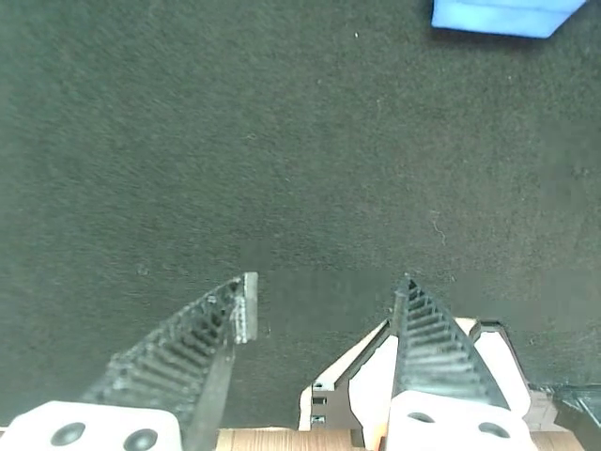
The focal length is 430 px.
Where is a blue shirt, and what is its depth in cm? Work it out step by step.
Position in the image: (501, 16)
Edge pixels: (431, 19), (567, 19)
Size in the image = 567 - 431 = 136 px
Physical size ~ 6.0 cm
Depth = focal length * physical size / size in the image = 430 * 6.0 / 136 = 19.0 cm
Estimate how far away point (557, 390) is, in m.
0.294
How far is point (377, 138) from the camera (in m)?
0.218
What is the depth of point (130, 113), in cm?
21.6
